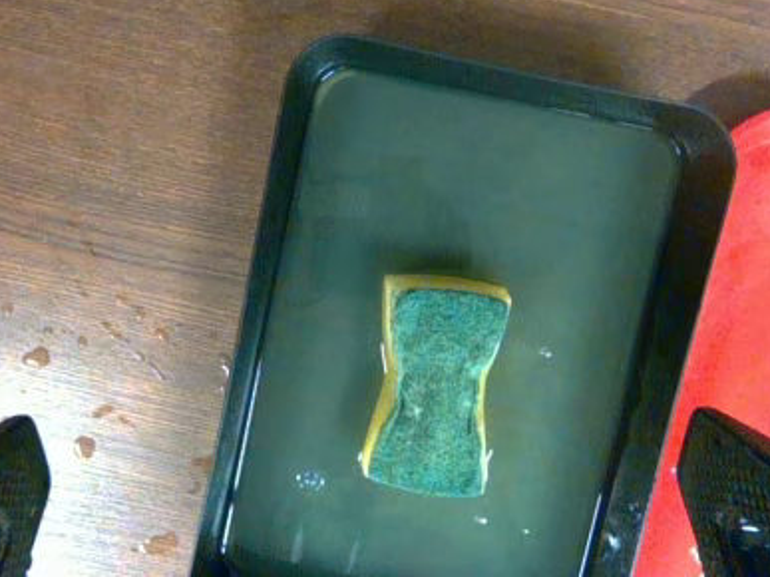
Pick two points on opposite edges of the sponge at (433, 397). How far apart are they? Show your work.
Actual span ≈ 9.7 cm
Edges: (421, 491), (449, 276)
Apparent span = √((449 - 421)² + (491 - 276)²) = 217 px
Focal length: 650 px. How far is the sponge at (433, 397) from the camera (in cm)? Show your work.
Depth = focal length × actual span / apparent span = 650 × 9.7 / 217 = 29.1 cm
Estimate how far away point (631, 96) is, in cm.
26.5
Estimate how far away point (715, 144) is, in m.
0.265
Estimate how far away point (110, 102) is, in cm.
31.4
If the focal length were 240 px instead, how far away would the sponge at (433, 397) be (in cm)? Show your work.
Depth = focal length × actual span / apparent span = 240 × 9.7 / 217 = 10.7 cm
